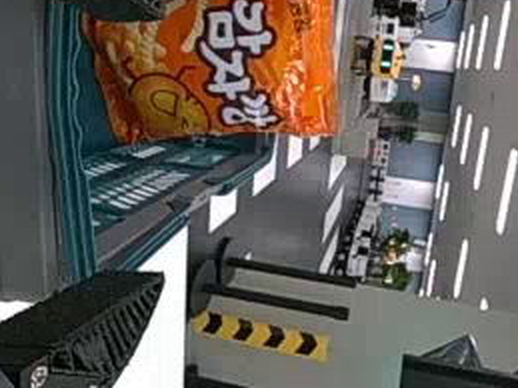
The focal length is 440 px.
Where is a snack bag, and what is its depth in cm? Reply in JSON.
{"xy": [221, 71], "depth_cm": 38.2}
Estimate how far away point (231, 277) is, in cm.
297.3
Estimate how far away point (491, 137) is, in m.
7.790
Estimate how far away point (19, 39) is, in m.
0.174
